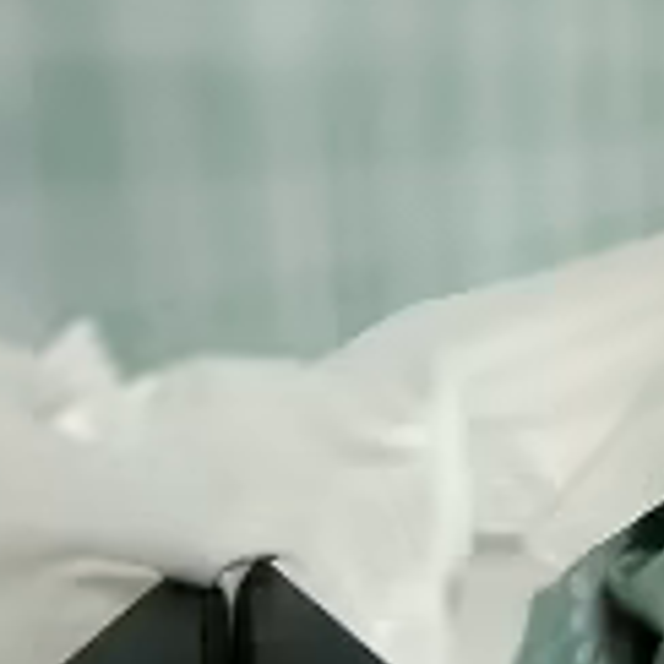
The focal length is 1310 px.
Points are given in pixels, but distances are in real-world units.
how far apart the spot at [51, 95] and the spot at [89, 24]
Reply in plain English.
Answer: The spot at [89, 24] lies at a distance from the spot at [51, 95] of about 2.8 centimeters.
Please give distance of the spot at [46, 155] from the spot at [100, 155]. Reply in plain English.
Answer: The 3D distance between the spot at [46, 155] and the spot at [100, 155] comes to 2.2 centimeters.
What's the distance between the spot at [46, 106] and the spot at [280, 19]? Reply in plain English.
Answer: The distance of the spot at [46, 106] from the spot at [280, 19] is about 11.4 centimeters.
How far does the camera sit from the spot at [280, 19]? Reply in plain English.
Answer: From the look of it, the spot at [280, 19] is 47.3 centimeters from the camera.
